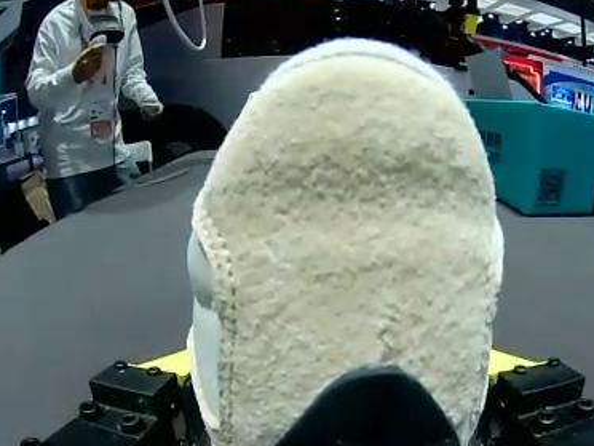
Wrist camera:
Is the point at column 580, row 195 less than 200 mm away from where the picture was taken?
Nope

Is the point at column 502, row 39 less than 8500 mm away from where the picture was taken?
Yep

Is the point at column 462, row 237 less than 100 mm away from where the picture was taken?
Yep

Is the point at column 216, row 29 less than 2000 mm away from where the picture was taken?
Nope

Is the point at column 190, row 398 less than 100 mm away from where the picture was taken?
Yep

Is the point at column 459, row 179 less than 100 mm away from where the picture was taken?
Yep

